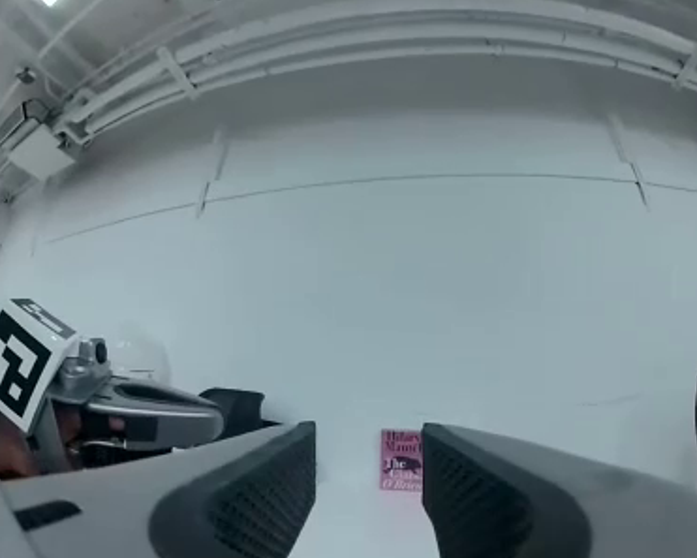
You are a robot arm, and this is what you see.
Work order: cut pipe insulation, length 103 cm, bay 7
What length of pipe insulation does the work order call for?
103 cm
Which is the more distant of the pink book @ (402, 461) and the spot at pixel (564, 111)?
The spot at pixel (564, 111)
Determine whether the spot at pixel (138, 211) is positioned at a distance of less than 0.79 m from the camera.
No
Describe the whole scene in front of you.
You are facing a large, plain wall with pipes running along the top, and your two gripper fingers reach in from the bottom. Between the fingers is a small book with printed lettering on its cover. At the left there is another gripper-like device with a square black-and-white marker attached to it.
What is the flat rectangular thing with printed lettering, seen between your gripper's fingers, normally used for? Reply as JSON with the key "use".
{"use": "reading"}
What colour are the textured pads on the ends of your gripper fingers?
Black.
